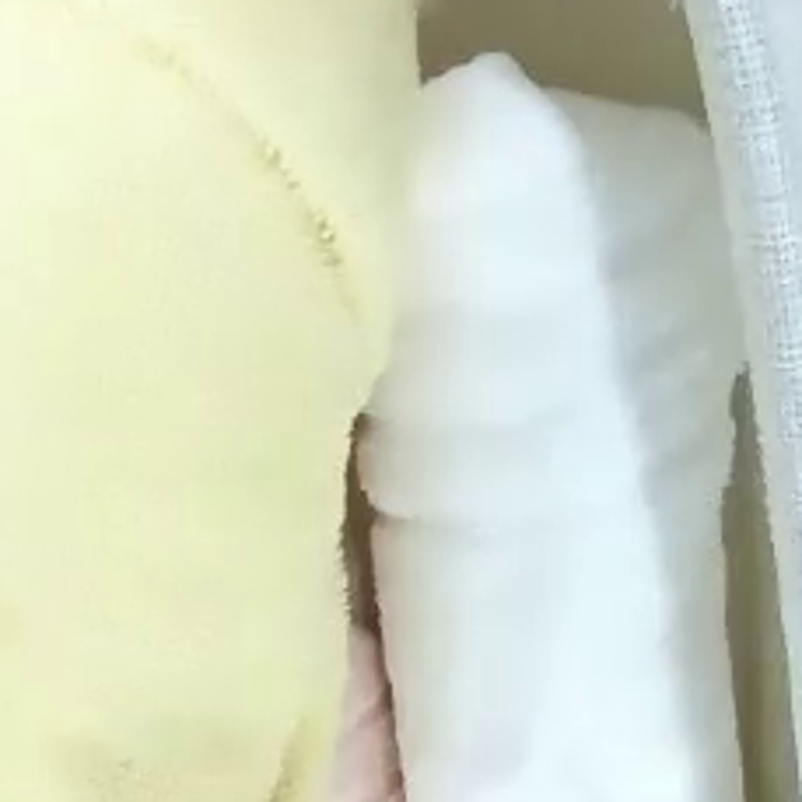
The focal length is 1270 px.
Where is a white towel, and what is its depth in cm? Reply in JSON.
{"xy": [548, 436], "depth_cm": 21.7}
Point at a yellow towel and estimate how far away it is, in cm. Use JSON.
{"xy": [173, 110], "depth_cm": 16.1}
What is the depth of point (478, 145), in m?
0.201
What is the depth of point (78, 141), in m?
0.163
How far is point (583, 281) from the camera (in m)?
0.204
